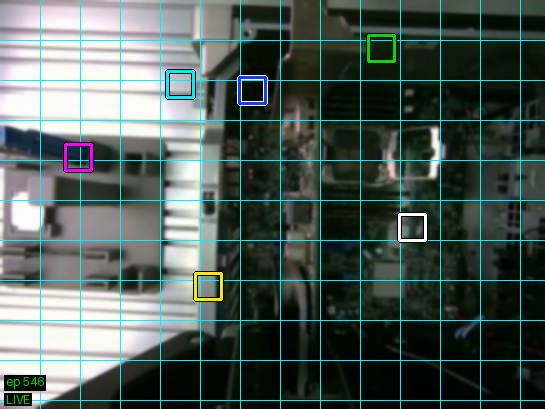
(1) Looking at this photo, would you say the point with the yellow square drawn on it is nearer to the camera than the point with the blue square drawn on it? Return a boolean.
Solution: true
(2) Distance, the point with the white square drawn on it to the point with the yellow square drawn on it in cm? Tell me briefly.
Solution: It comes to 27.9 centimeters.
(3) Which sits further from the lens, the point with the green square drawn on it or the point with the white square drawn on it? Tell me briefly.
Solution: the point with the white square drawn on it
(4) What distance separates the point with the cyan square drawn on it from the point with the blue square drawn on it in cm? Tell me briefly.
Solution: Somewhere around 10.2 centimeters.
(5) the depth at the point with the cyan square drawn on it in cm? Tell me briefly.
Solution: 44.9 centimeters.
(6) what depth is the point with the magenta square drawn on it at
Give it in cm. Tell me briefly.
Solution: The point with the magenta square drawn on it sits about 39.8 centimeters away.
